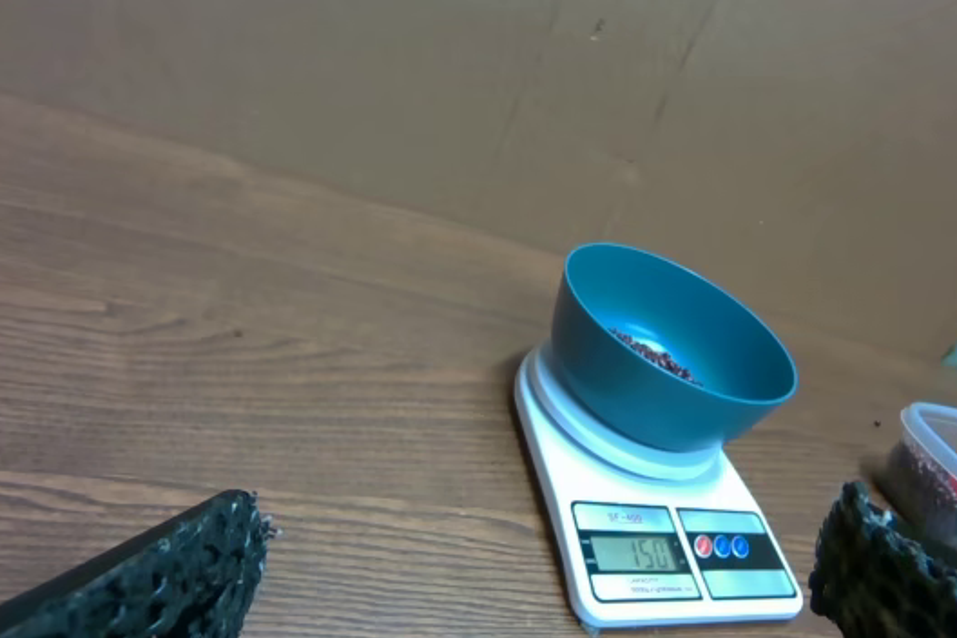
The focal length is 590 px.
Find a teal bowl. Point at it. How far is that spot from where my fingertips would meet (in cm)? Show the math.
Where the fingertips would meet: at (546, 525), depth ≈ 9.5 cm
Teal bowl: at (628, 290), depth ≈ 45.8 cm
Forward = object depth − fingertip depth = 45.8 − 9.5 = 36.3 cm
Right of the fingertips ≈ 6.0 cm
Down from the fingertips ≈ -5.4 cm
Distance = √(forward² + right² + down²) = √(36.3² + 6.0² + (-5.4)²) = 37.2 cm
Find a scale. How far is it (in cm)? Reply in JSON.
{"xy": [671, 553], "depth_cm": 32.3}
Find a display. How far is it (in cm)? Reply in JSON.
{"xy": [624, 553], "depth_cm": 30.9}
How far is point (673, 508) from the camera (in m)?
0.349
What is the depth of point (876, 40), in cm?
63.0
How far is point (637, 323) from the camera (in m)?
0.467
